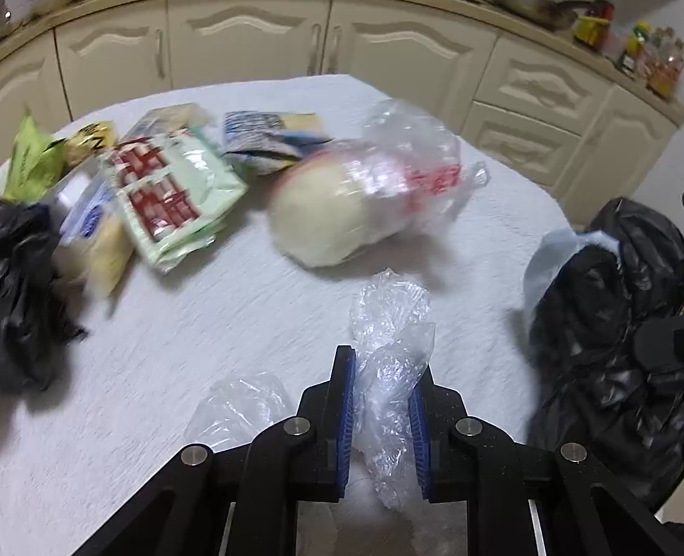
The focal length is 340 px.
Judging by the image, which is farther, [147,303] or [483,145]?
[483,145]

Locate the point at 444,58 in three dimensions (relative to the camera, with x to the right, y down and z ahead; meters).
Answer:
(0.207, -0.461, 0.600)

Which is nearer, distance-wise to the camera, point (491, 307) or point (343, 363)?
point (343, 363)

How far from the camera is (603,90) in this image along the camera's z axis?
1.856 ft

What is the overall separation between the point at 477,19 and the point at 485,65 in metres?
0.114

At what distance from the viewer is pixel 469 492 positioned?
61 millimetres

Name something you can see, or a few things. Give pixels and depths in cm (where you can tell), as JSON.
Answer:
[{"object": "crumpled clear plastic wrapper", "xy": [391, 335]}, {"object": "white-clothed table", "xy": [223, 328], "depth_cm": 16.3}]

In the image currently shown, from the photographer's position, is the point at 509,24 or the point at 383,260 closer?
the point at 383,260

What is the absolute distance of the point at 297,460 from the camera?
0.231 feet

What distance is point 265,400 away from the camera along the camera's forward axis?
14.1 centimetres

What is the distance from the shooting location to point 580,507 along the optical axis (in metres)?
0.043

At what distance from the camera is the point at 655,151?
0.656 m

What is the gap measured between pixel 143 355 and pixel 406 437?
5.06 inches

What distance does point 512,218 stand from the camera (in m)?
0.220

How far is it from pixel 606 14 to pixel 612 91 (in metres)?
0.493

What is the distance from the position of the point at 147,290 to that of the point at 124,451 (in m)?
0.085

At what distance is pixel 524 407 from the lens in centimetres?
14.8

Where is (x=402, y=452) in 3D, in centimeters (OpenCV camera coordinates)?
(1.8, 5.5, 9.8)
